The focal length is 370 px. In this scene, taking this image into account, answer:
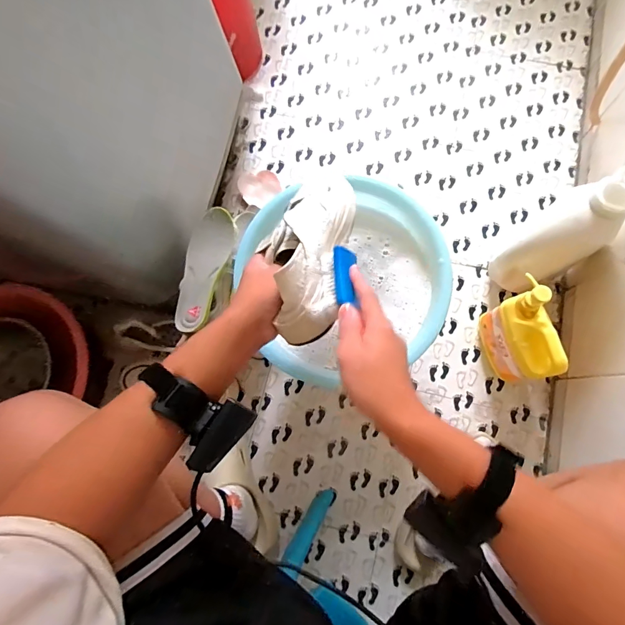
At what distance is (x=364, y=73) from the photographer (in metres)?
0.974

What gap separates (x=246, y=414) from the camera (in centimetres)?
38.6

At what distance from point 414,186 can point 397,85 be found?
0.288m

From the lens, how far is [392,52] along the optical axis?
3.187ft

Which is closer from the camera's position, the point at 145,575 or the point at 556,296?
the point at 145,575

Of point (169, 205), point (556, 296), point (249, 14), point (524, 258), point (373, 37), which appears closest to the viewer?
point (524, 258)

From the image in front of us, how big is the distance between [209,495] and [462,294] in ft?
2.102

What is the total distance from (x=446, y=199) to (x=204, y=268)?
1.920 ft

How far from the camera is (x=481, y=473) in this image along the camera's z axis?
0.902 feet

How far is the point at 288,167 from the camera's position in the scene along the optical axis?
3.149 feet

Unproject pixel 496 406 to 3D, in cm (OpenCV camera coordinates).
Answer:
(40.3, 20.3, 76.4)

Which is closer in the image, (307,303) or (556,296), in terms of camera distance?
(307,303)

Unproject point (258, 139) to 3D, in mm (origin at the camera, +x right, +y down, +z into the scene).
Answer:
(-127, -446, 983)

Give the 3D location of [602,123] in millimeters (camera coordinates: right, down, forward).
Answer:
(646, -419, 749)

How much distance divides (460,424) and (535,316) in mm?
299

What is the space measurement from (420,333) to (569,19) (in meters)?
1.018

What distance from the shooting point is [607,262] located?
641 millimetres

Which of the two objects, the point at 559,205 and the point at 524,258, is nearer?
the point at 524,258

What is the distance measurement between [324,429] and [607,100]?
0.934 metres

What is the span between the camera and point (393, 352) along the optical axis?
13.20 inches

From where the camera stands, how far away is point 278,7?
41.60 inches

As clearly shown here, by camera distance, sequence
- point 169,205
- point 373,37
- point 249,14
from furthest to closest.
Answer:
point 373,37, point 249,14, point 169,205

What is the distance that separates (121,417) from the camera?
1.120 ft
